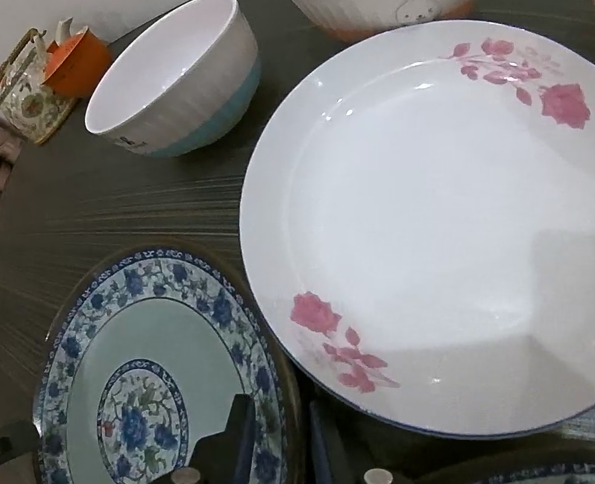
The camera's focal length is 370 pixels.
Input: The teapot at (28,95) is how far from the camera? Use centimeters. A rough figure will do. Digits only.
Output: 37
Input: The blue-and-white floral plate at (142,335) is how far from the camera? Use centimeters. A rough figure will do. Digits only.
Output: 18
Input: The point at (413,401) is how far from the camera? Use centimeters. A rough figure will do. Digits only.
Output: 10
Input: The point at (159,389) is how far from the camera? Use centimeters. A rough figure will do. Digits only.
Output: 16
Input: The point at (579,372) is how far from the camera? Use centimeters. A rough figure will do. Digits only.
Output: 8
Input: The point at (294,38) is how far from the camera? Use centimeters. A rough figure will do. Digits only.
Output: 25
